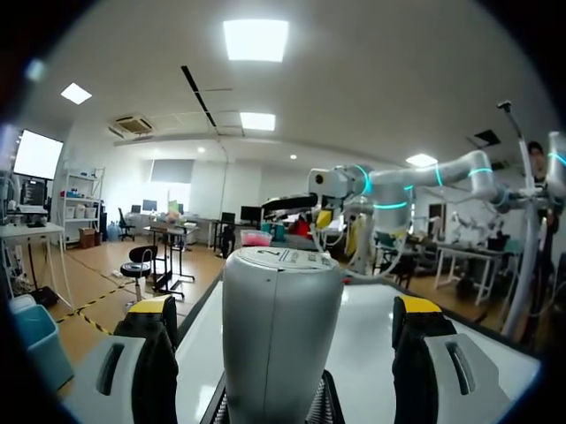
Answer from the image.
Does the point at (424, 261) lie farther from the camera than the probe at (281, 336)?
Yes
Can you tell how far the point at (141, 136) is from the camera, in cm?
312.6 centimeters
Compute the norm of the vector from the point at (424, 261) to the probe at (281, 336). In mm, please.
4825 millimeters
